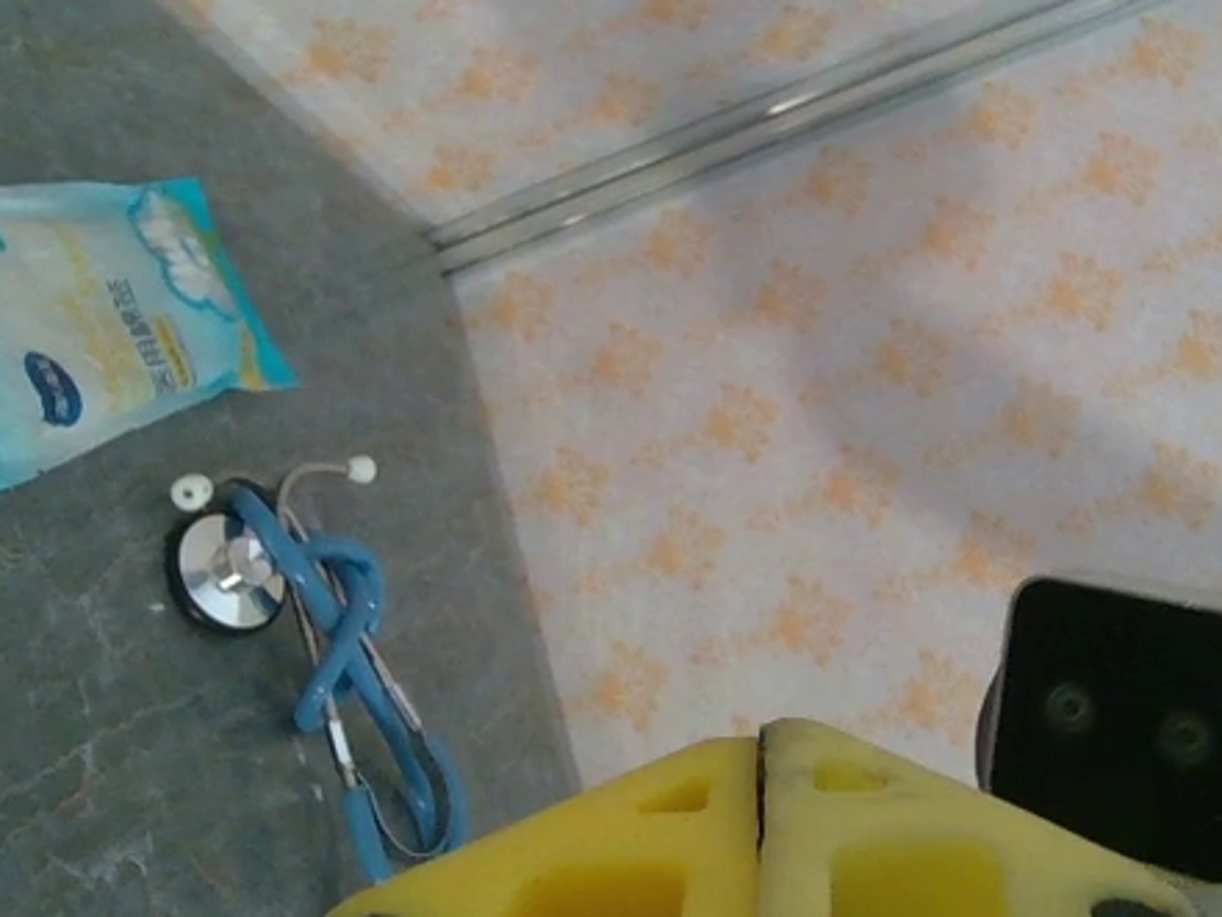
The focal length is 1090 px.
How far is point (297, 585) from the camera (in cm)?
38.4
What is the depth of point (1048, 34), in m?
0.770
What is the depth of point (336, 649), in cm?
38.5
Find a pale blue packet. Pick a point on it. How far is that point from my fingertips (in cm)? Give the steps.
Where the fingertips would meet: at (778, 782), depth ~ 9.4 cm
Pale blue packet: at (67, 314), depth ~ 33.9 cm
Ahead = object depth - fingertip depth = 33.9 - 9.4 = 24.5 cm
Right of the fingertips ~ -22.0 cm
Down from the fingertips ~ -5.5 cm
Straight-line distance = sqrt(ahead**2 + right**2 + down**2) = sqrt(24.5**2 + (-22.0)**2 + (-5.5)**2) = 33.4 cm
